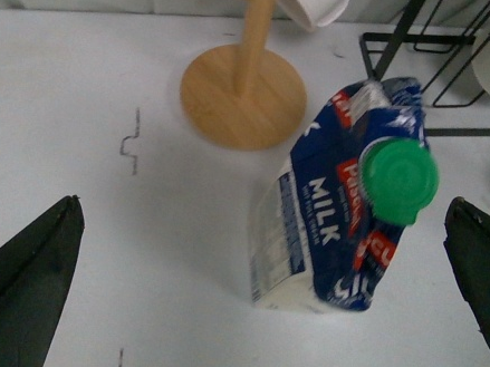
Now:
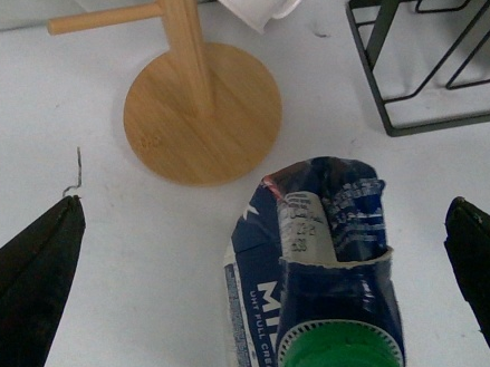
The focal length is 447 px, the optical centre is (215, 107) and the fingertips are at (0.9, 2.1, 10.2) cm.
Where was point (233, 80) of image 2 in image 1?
[270, 76]
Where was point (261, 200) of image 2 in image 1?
[324, 116]
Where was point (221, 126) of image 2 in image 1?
[259, 107]
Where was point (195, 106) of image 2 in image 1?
[244, 86]
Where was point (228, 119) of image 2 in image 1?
[264, 103]
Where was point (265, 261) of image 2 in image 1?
[318, 165]
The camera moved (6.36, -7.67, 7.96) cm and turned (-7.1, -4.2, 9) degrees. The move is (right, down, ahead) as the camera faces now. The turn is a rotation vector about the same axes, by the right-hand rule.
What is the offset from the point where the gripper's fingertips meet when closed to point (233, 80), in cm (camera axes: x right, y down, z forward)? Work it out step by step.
In image 1: (270, 76)
Lens distortion: small
Corrected for the turn = (270, 76) rotated by (7.1, 4.2, -9) degrees = (295, 8)
Shift in y = 8 − 80 = -72 px
Pixels from centre = 8 − 107 = -99 px
Depth = (focal length × move down − pixels from centre × move ahead) ÷ shift = (447 × (-7.67) − (-99) × 7.96) ÷ (-72) = (-3428.49 − (-788.04)) ÷ (-72) = -2640.45 ÷ (-72) = 36.7 cm
Right of the camera = (x − centre x) × depth ÷ focal length = (233 − 215) × 36.7 ÷ 447 = 1.5 cm
Down from the camera = (y − centre y) × depth ÷ focal length = (80 − 107) × 36.7 ÷ 447 = -2.2 cm
From the fingertips = (right, down, depth) − fingertips = (1.5, -2.2, 36.7) − (0.9, 2.1, 10.2) = (0.6, -4.3, 26.5) cm
Is that point where the fingertips would close? no
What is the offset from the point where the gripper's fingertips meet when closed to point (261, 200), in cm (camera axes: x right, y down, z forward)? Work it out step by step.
In image 1: (324, 116)
Lens distortion: small
Corrected for the turn = (324, 116) rotated by (7.1, 4.2, -9) degrees = (356, 40)
Shift in y = 40 − 200 = -160 px
Pixels from centre = 40 − 107 = -67 px
Depth = (focal length × move down − pixels from centre × move ahead) ÷ shift = (447 × (-7.67) − (-67) × 7.96) ÷ (-160) = (-3428.49 − (-533.32)) ÷ (-160) = -2895.17 ÷ (-160) = 18.1 cm
Right of the camera = (x − centre x) × depth ÷ focal length = (261 − 215) × 18.1 ÷ 447 = 1.9 cm
Down from the camera = (y − centre y) × depth ÷ focal length = (200 − 107) × 18.1 ÷ 447 = 3.8 cm
From the fingertips = (right, down, depth) − fingertips = (1.9, 3.8, 18.1) − (0.9, 2.1, 10.2) = (1.0, 1.7, 7.9) cm
Is that point where the fingertips would close? no
